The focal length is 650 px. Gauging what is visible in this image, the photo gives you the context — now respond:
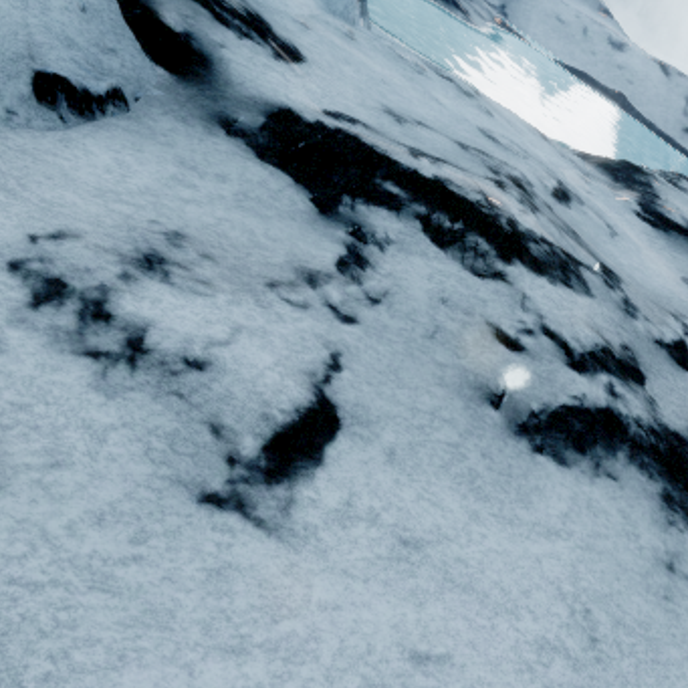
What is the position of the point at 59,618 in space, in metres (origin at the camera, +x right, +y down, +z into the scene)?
(-0.88, 0.86, 1.97)

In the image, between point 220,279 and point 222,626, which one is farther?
point 220,279

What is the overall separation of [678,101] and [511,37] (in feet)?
43.3

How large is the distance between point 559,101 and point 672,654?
24793mm

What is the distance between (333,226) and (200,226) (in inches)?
40.4

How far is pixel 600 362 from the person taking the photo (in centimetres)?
501

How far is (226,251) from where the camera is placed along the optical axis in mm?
3957

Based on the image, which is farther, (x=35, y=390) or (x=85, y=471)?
(x=35, y=390)

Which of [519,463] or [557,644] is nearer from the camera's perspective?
[557,644]

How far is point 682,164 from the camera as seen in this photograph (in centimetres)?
3152

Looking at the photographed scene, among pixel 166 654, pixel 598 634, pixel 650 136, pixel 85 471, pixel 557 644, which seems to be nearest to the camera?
pixel 166 654

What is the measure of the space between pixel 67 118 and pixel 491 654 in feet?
13.1

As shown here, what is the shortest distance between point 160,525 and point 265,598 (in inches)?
18.5

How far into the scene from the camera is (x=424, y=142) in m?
7.06

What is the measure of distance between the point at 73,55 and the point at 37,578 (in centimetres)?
381

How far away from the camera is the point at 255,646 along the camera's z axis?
7.06ft

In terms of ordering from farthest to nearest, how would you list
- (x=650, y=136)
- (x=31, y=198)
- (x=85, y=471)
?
(x=650, y=136), (x=31, y=198), (x=85, y=471)

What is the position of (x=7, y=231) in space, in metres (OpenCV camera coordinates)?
(-1.55, -0.48, 3.28)

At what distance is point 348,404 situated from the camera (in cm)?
336

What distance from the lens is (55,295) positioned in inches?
119

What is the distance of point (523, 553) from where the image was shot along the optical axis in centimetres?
317

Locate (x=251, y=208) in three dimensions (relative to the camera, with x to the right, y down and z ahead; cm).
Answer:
(-59, -85, 455)

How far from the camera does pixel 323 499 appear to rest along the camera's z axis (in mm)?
2801
